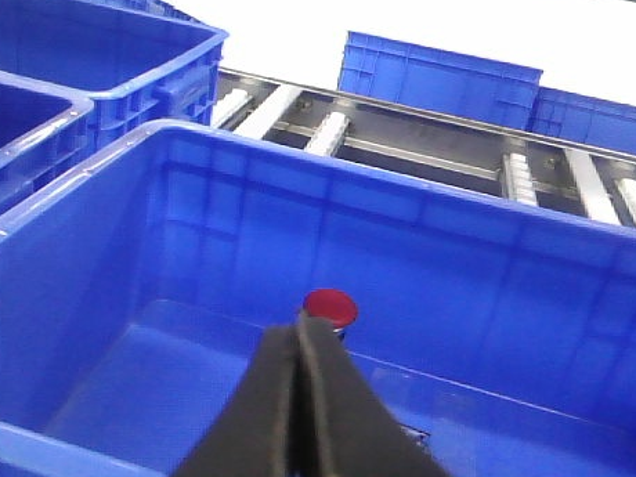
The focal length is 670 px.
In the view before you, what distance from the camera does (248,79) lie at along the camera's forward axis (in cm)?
102.5

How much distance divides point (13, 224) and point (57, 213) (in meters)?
0.03

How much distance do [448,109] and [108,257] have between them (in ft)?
2.86

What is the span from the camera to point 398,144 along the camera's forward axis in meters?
1.12

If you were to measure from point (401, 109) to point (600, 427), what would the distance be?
669 millimetres

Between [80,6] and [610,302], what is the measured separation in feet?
2.09

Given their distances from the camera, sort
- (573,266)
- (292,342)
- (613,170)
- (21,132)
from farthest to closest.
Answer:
(613,170), (21,132), (573,266), (292,342)

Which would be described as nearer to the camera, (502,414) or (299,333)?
(299,333)

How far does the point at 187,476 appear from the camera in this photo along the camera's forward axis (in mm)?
74

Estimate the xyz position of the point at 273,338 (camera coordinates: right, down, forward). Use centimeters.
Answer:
(-0.7, 1.6, 10.8)

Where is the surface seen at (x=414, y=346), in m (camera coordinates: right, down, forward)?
(0.072, 0.080, 0.518)

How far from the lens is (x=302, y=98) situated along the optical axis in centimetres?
106.4

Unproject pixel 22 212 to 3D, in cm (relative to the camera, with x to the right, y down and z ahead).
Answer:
(-15.1, -1.3, 34.4)

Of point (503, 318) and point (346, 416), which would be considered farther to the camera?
point (503, 318)

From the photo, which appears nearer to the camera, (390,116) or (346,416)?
(346,416)

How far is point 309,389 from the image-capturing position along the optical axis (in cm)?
9.3

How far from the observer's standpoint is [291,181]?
481mm

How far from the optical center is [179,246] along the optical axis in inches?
20.67

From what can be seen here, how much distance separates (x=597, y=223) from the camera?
45.4cm

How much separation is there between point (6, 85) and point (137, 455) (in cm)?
27.9

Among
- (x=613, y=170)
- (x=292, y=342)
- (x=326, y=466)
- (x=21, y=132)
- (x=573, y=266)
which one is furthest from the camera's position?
(x=613, y=170)

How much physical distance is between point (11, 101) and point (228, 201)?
177 mm

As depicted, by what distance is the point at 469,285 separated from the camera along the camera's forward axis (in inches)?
19.13
